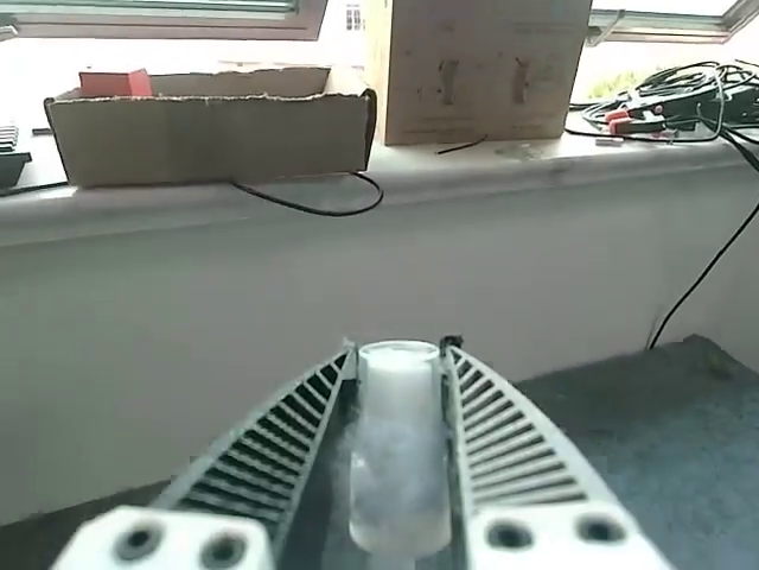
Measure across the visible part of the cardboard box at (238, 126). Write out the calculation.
Actual span ≈ 18.3 cm
Edge pixels: (55, 138), (375, 118)
Span in pixels = √((375 − 55)² + (138 − 118)²) = 321 px
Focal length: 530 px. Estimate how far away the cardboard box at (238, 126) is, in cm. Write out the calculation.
Distance = focal length × actual span ÷ span in pixels = 530 × 18.3 ÷ 321 = 30.2 cm
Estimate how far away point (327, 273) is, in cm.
43.6
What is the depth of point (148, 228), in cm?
34.5
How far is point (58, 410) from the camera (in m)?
0.391
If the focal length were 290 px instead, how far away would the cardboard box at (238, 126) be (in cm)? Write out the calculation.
Distance = focal length × actual span ÷ span in pixels = 290 × 18.3 ÷ 321 = 16.5 cm
